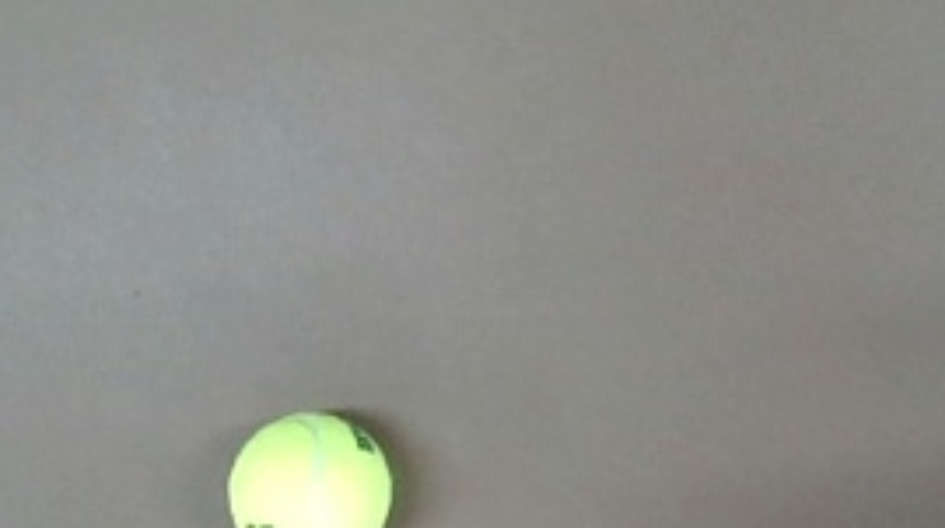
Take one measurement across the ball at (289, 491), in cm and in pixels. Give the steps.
Real span ≈ 6.8 cm
Edges: (229, 491), (390, 491)
Span in the image = 390 − 229 = 161 px
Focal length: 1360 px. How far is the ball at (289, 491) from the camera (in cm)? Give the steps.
Distance from the camera = focal length × real span ÷ span in the image = 1360 × 6.8 ÷ 161 = 57.4 cm
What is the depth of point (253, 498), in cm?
57.9
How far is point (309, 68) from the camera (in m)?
0.598
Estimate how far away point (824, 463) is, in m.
0.615
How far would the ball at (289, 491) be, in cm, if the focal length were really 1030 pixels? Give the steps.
Distance from the camera = focal length × real span ÷ span in the image = 1030 × 6.8 ÷ 161 = 43.5 cm
